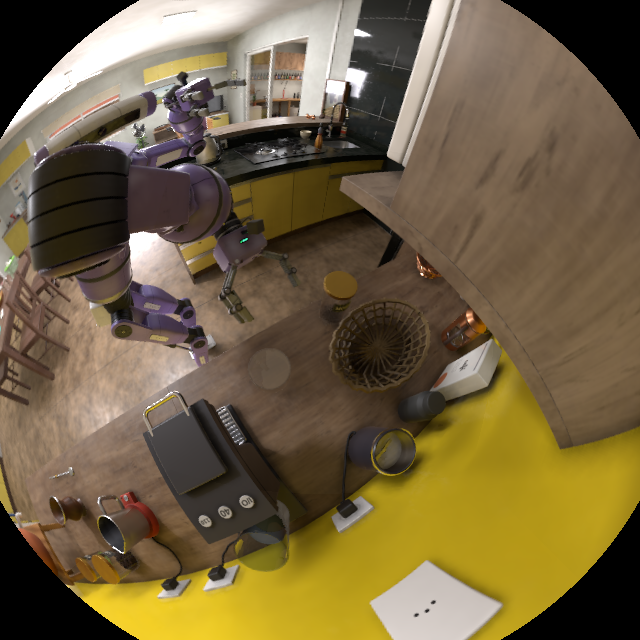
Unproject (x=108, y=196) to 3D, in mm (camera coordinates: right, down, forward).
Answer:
(-144, -84, 84)

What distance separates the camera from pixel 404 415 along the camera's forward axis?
1.651ft

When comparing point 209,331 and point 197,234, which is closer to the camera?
point 197,234

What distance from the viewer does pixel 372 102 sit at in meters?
1.40

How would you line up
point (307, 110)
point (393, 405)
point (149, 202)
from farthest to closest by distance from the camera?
1. point (307, 110)
2. point (393, 405)
3. point (149, 202)

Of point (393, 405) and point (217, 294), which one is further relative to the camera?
point (217, 294)

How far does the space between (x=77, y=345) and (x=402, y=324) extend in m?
2.69

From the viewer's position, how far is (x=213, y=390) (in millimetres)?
510

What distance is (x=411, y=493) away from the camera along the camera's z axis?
0.28 meters

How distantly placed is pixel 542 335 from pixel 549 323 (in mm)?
13

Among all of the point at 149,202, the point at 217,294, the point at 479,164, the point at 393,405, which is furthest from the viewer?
the point at 217,294

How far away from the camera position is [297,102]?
4.29m

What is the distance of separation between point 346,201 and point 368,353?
1.94 meters

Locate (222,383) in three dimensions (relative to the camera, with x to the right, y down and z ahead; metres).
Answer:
(-0.254, 0.165, 0.523)

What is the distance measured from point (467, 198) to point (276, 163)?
158.1 centimetres

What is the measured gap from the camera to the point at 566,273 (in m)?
0.08

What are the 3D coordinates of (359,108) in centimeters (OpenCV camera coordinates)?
(41.6, -222.6, 154.7)

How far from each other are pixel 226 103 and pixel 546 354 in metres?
6.91

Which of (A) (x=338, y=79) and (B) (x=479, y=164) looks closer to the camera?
(B) (x=479, y=164)

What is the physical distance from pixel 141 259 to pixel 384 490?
267.3 cm

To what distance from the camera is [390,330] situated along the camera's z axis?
661 mm

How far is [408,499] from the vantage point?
268 millimetres

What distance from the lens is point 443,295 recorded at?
768 millimetres
